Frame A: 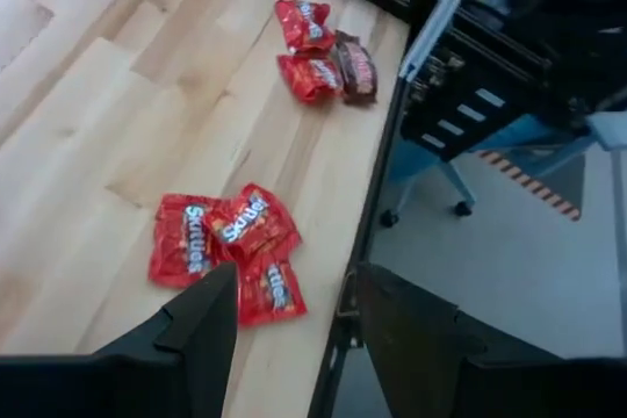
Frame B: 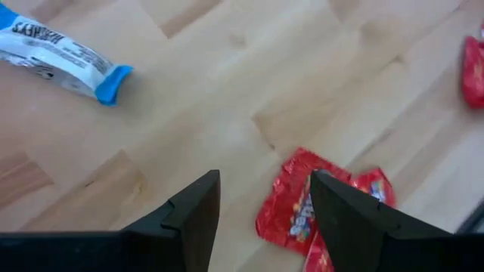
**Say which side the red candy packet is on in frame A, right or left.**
Left.

